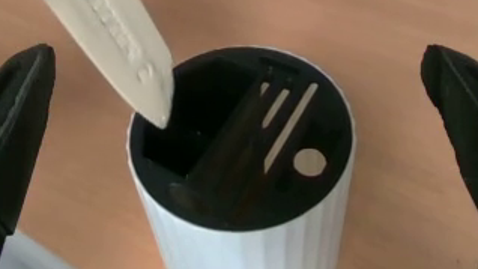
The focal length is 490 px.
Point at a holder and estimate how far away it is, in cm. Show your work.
Location: (253, 229)
Edges: (139, 187), (347, 187)
Apparent size = 347 − 139 = 208 px
Real size ≈ 12.3 cm
Distance from the camera = focal length × real size ÷ apparent size = 490 × 12.3 ÷ 208 = 29.0 cm
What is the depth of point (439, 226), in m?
0.478
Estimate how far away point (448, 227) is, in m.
0.476
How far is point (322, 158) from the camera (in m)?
0.294
